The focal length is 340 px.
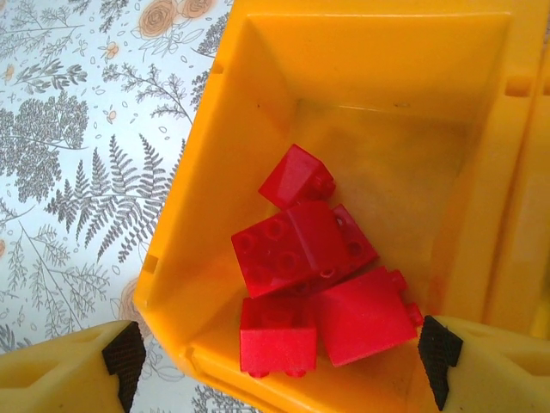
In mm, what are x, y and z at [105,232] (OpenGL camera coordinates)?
(-132, -20, -255)

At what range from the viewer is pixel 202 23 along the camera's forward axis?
26.5 centimetres

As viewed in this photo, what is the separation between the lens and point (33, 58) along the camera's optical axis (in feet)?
1.124

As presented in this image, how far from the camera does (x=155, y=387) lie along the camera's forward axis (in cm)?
21.1

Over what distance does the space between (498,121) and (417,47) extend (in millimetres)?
50

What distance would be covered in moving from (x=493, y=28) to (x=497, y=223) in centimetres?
6.8

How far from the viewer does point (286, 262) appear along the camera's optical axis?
0.152 metres

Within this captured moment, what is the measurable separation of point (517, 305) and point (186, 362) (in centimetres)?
13.4

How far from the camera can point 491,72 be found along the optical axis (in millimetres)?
128

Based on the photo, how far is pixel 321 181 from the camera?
17.3 centimetres

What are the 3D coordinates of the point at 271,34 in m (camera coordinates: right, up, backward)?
(-0.003, 0.079, -0.155)

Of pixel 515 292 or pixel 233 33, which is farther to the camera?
pixel 233 33

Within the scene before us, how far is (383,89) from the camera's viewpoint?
0.171 metres

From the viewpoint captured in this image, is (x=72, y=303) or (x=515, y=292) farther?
(x=72, y=303)

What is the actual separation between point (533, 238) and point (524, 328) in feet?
0.083

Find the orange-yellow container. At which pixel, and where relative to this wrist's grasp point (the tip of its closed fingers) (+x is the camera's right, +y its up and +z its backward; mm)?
(193, 185), offset (-37, 44, -49)

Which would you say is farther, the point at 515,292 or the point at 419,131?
the point at 419,131

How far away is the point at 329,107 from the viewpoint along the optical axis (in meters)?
0.206
